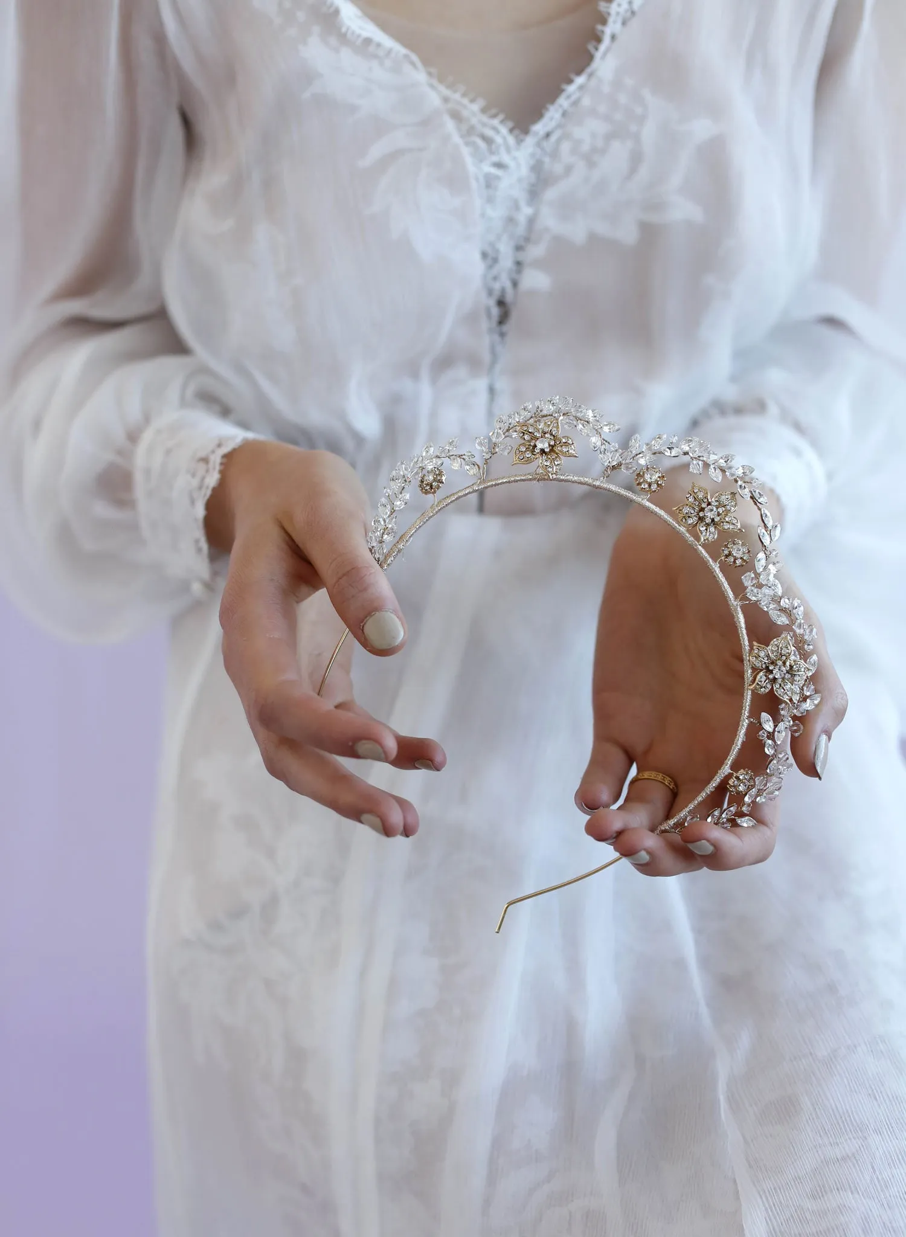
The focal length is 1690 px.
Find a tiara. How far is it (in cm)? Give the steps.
Position in the image: (693, 522)
Edge pixels: (493, 429), (801, 715)
Apparent size = √((801 − 493)² + (715 − 429)²) = 420 px
Actual size ≈ 15.4 cm
Depth = focal length × actual size ÷ apparent size = 1690 × 15.4 ÷ 420 = 62.0 cm
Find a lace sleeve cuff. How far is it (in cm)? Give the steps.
Position in the image: (182, 488)
Edge pixels: (172, 578), (189, 409)
Apparent size = √((189 − 172)² + (578 − 409)²) = 170 px
Actual size ≈ 6.9 cm
Depth = focal length × actual size ÷ apparent size = 1690 × 6.9 ÷ 170 = 68.6 cm
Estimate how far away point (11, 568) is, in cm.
75.7
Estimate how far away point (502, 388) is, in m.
0.70
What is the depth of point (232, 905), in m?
0.66
